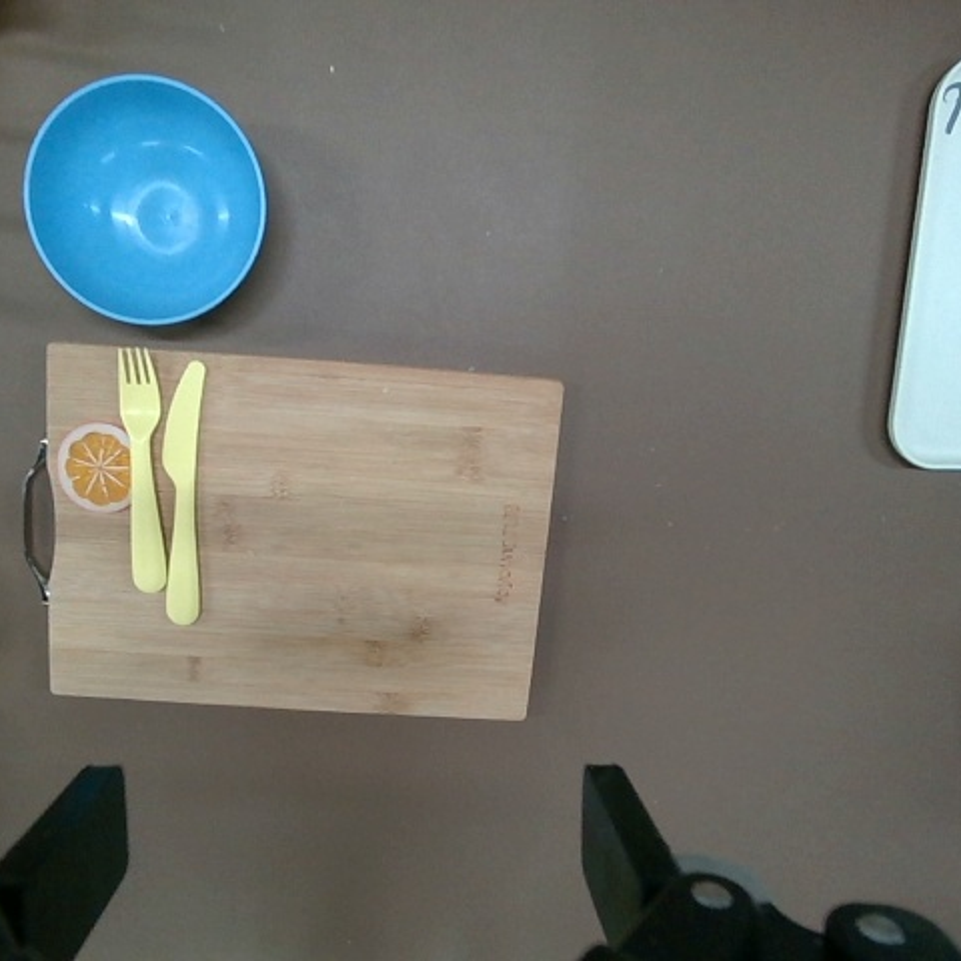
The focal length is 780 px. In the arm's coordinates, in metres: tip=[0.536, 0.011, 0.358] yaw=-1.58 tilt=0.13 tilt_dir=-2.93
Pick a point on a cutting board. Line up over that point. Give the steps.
Cutting board: pixel (373, 499)
Spot straight below the gripper: (373, 470)
Error right in the picture: about 0.000 m
Error up in the picture: about -0.019 m
Picture right, in the arm's axes = (cos(yaw), sin(yaw)) = (cos(-1.58), sin(-1.58)) = (-0.009, -1.000)
Picture up, in the arm's axes = (-sin(yaw), cos(yaw)) = (1.000, -0.009)
Move = error right * picture right + error up * picture up = 0.000 * (-0.009, -1.000) + (-0.019) * (1.000, -0.009) = (-0.019, 0.000) m
Target = tip + move = (0.536, 0.011) + (-0.019, 0.000) = (0.517, 0.011) m
Distance to move = sqrt((-0.019)^2 + 0.000^2) = 0.019 m
Lined up to begin with (within 0.02 m)? 0.019 < 0.02, so yes
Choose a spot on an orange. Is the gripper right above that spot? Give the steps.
Orange: pixel (93, 459)
Spot straight below the gripper: (373, 470)
Error right in the picture: about -0.178 m
Error up in the picture: about 0.012 m
Picture right, in the arm's axes = (cos(yaw), sin(yaw)) = (cos(-1.58), sin(-1.58)) = (-0.009, -1.000)
Picture up, in the arm's axes = (-sin(yaw), cos(yaw)) = (1.000, -0.009)
Move = error right * picture right + error up * picture up = -0.178 * (-0.009, -1.000) + 0.012 * (1.000, -0.009) = (0.014, 0.178) m
Target = tip + move = (0.536, 0.011) + (0.014, 0.178) = (0.550, 0.189) m
Distance to move = sqrt(0.014^2 + 0.178^2) = 0.179 m
Lined up (within 0.02 m)? 0.179 >= 0.02, so no
